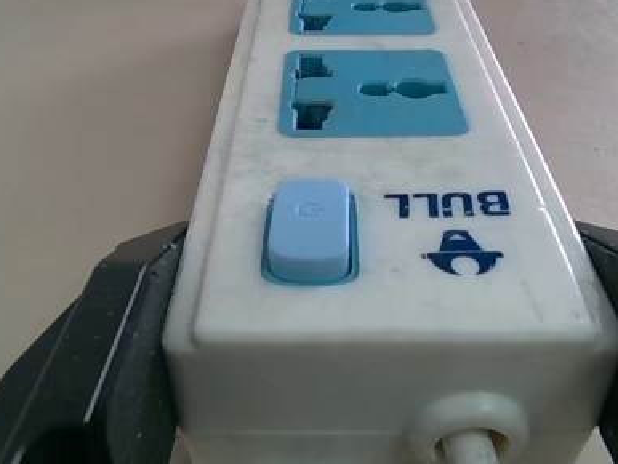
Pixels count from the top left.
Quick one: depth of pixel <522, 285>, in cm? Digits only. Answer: 8.1
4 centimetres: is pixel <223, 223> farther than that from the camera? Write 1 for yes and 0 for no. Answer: 1
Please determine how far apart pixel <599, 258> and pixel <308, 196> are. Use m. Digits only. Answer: 0.041
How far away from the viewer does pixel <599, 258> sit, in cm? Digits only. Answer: 8.6
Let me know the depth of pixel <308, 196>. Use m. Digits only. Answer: 0.091
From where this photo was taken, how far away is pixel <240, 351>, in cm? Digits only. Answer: 7.7
